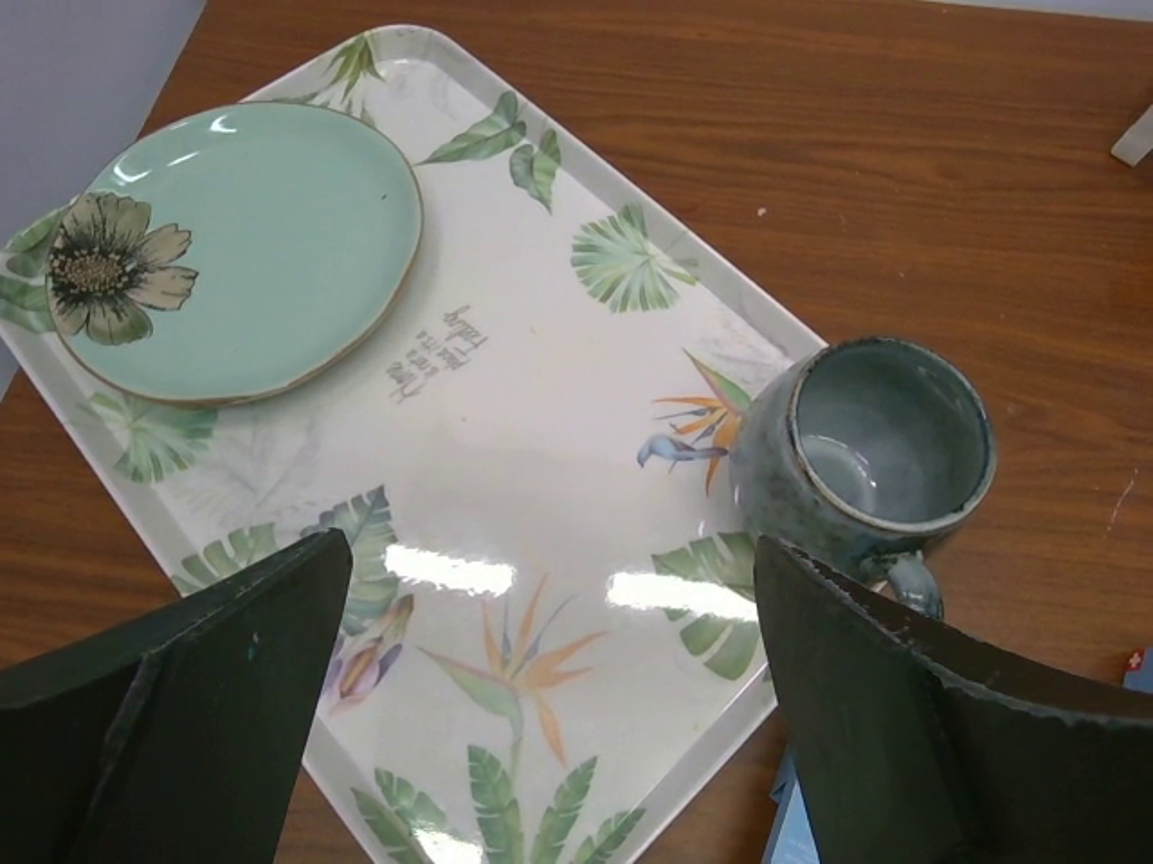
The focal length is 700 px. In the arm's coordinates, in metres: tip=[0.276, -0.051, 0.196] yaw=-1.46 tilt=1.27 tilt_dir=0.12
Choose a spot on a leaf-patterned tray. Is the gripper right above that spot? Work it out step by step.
Leaf-patterned tray: pixel (546, 675)
Spot straight below the gripper: (568, 662)
Offset right in the picture ≈ -0.010 m
Offset up in the picture ≈ -0.006 m
Picture right, in the arm's axes = (cos(yaw), sin(yaw)) = (cos(-1.46), sin(-1.46)) = (0.111, -0.994)
Picture up, in the arm's axes = (-sin(yaw), cos(yaw)) = (0.994, 0.111)
Move = offset right × picture right + offset up × picture up = -0.010 × (0.111, -0.994) + (-0.006) × (0.994, 0.111) = (-0.007, 0.009) m
Target = tip + move = (0.276, -0.051) + (-0.007, 0.009) = (0.269, -0.042) m
Length of the move = √((-0.007)² + 0.009²) = 0.011 m
Lined up (within 0.02 m)? 0.011 < 0.02, so yes
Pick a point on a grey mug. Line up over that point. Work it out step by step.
Grey mug: pixel (862, 458)
Spot straight below the gripper: (568, 662)
Offset right in the picture ≈ 0.140 m
Offset up in the picture ≈ 0.092 m
Picture right, in the arm's axes = (cos(yaw), sin(yaw)) = (cos(-1.46), sin(-1.46)) = (0.111, -0.994)
Picture up, in the arm's axes = (-sin(yaw), cos(yaw)) = (0.994, 0.111)
Move = offset right × picture right + offset up × picture up = 0.140 × (0.111, -0.994) + 0.092 × (0.994, 0.111) = (0.107, -0.129) m
Target = tip + move = (0.276, -0.051) + (0.107, -0.129) = (0.383, -0.180) m
Length of the move = √(0.107² + (-0.129)²) = 0.168 m
Lined up before moving (within 0.02 m)? 0.168 ≥ 0.02, so no
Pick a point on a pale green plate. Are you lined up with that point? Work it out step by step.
Pale green plate: pixel (238, 251)
Spot straight below the gripper: (568, 662)
Offset right in the picture ≈ -0.184 m
Offset up in the picture ≈ 0.214 m
Picture right, in the arm's axes = (cos(yaw), sin(yaw)) = (cos(-1.46), sin(-1.46)) = (0.111, -0.994)
Picture up, in the arm's axes = (-sin(yaw), cos(yaw)) = (0.994, 0.111)
Move = offset right × picture right + offset up × picture up = -0.184 × (0.111, -0.994) + 0.214 × (0.994, 0.111) = (0.192, 0.207) m
Target = tip + move = (0.276, -0.051) + (0.192, 0.207) = (0.468, 0.156) m
Length of the move = √(0.192² + 0.207²) = 0.282 m
Lined up (within 0.02 m)? 0.282 ≥ 0.02, so no
